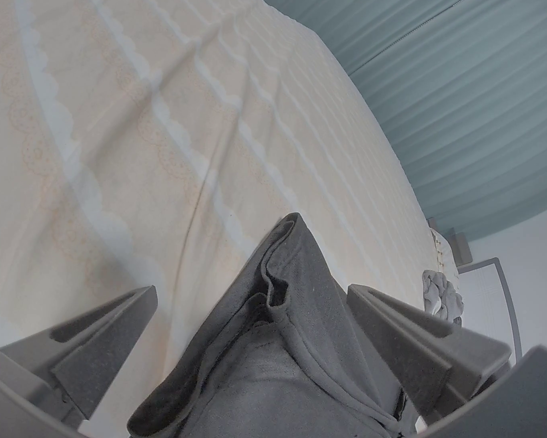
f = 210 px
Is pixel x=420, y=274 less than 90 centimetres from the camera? yes
